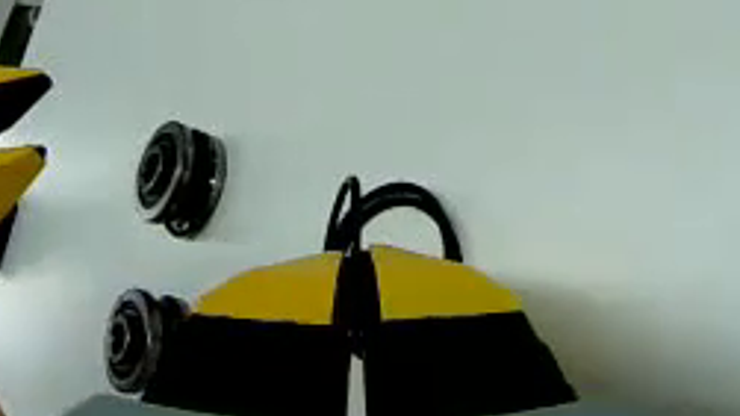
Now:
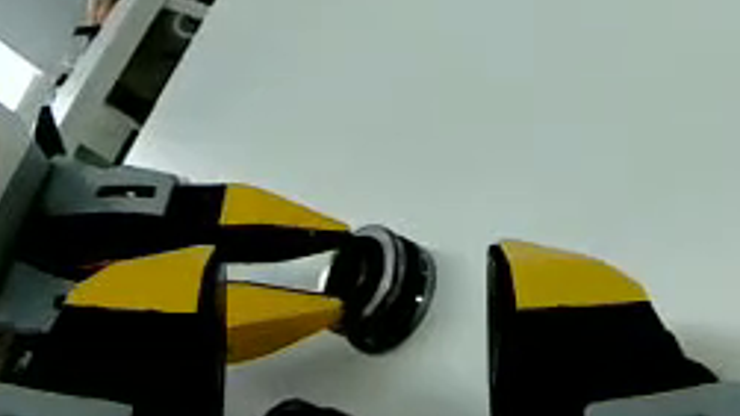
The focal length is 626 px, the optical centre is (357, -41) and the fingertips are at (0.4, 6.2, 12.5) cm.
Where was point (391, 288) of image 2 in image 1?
[183, 171]
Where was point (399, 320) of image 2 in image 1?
[197, 200]
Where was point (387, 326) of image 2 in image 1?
[188, 206]
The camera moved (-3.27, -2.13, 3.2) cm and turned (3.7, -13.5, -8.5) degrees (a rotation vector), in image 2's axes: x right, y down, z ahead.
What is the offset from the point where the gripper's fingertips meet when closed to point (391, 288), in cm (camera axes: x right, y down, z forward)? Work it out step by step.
In image 1: (183, 171)
Lens distortion: too large to triangulate
Estimated depth ≈ 17.7 cm
Right of the camera ≈ 1.1 cm
Down from the camera ≈ 10.3 cm
Offset = (right, down, depth) − fingertips = (1.1, 10.3, 17.7) − (0.4, 6.2, 12.5) = (0.7, 4.1, 5.2) cm
If I closed now, would that point be between the fingertips? no
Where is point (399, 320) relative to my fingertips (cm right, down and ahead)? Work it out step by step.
In image 1: (197, 200)
Lens distortion: too large to triangulate
Estimated depth ≈ 17.6 cm
Right of the camera ≈ 1.3 cm
Down from the camera ≈ 11.5 cm
Offset = (right, down, depth) − fingertips = (1.3, 11.5, 17.6) − (0.4, 6.2, 12.5) = (0.9, 5.3, 5.1) cm
If I closed now, would that point be between the fingertips? no
